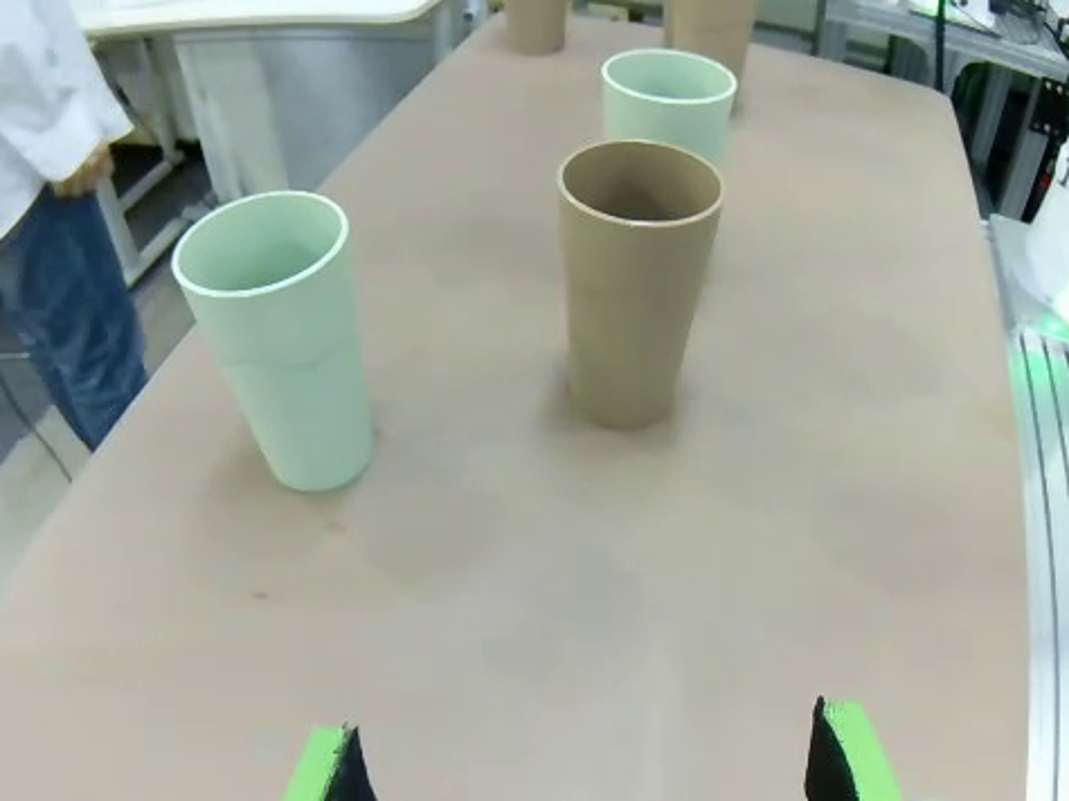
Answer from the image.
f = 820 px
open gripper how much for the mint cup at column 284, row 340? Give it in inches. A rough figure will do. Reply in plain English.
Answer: From the image, the width of the mint cup at column 284, row 340 is estimated at 3 inches.
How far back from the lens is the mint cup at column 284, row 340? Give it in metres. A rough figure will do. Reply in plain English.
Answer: The mint cup at column 284, row 340 sits 0.38 metres from the camera.
